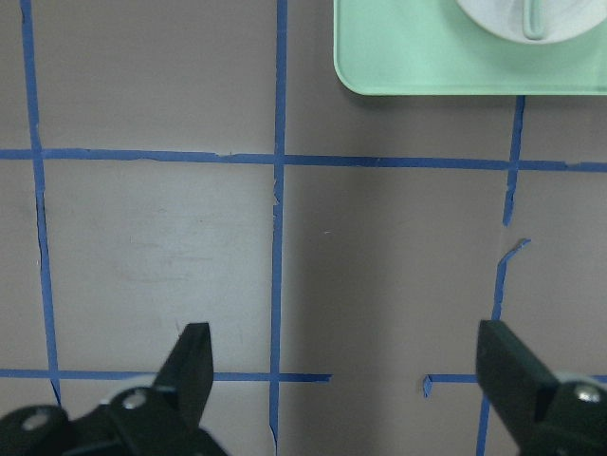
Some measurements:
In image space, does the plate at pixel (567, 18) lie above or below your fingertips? above
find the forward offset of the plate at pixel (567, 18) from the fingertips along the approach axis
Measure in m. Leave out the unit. 0.303
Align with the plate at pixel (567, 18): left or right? right
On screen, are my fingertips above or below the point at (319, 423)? above
